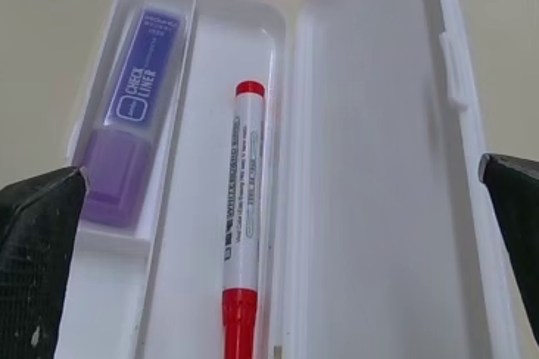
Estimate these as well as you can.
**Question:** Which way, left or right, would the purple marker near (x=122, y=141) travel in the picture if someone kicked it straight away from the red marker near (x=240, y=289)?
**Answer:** left

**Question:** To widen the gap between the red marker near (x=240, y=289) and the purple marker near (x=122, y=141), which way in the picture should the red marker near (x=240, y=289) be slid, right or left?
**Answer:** right

